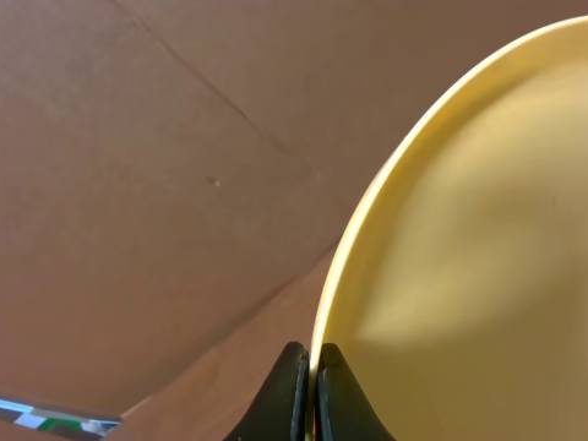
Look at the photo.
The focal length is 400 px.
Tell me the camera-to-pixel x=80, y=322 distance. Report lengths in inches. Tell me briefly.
27.5in from the camera.

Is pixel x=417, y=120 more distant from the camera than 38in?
Nope.

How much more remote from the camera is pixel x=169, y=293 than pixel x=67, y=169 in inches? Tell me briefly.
About 6.3in further away.

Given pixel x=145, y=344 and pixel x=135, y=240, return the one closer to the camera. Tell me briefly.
Should be pixel x=135, y=240.

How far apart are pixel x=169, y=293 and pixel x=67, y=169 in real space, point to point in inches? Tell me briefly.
Around 10.3in, point to point.

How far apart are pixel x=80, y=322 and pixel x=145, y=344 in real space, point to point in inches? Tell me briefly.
Around 4.8in, point to point.

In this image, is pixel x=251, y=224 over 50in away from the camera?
Nope.

